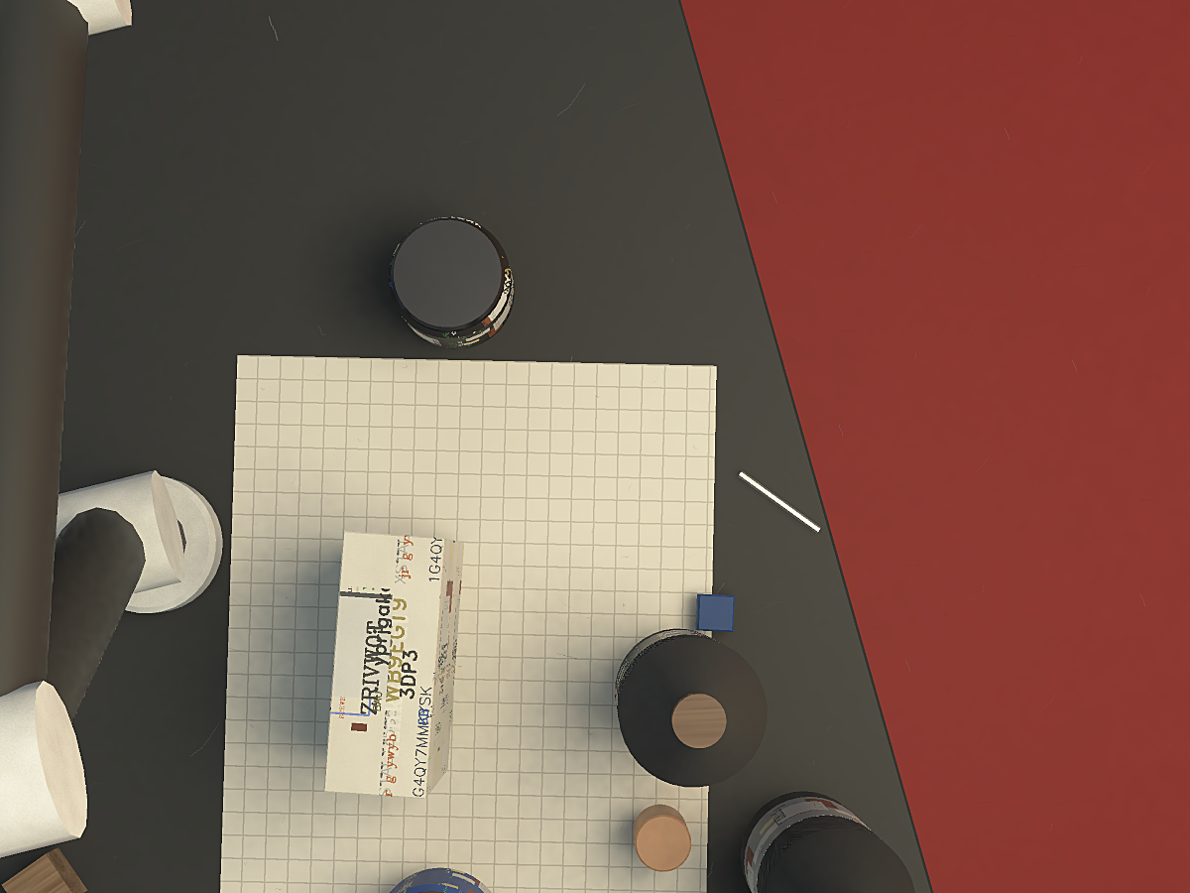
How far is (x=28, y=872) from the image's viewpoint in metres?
1.498

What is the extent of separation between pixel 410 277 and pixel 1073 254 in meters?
1.249

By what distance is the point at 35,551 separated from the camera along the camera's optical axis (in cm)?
102.4

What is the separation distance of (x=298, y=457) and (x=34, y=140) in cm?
48.2

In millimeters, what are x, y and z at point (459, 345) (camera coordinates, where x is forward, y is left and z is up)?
(1525, 93, 69)

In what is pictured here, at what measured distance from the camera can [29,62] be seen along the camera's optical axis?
3.661 feet

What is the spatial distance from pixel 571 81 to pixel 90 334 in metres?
0.382

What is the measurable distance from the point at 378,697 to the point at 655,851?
0.244 meters

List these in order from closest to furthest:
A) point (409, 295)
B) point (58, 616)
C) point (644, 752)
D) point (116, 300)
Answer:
point (58, 616), point (644, 752), point (409, 295), point (116, 300)

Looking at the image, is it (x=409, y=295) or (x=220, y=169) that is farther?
(x=220, y=169)

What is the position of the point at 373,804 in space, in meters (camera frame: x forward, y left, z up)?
(1.536, 0.154, -0.248)

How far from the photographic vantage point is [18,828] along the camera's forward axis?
969 mm

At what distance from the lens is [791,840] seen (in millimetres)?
1326

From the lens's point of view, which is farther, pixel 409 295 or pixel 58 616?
pixel 409 295

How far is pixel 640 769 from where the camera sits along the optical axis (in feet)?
5.043

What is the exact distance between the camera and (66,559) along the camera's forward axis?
125.2cm

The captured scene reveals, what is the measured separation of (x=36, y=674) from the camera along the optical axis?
39.65 inches

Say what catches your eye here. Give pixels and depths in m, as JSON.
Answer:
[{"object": "cylinder", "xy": [661, 837], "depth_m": 1.466}]
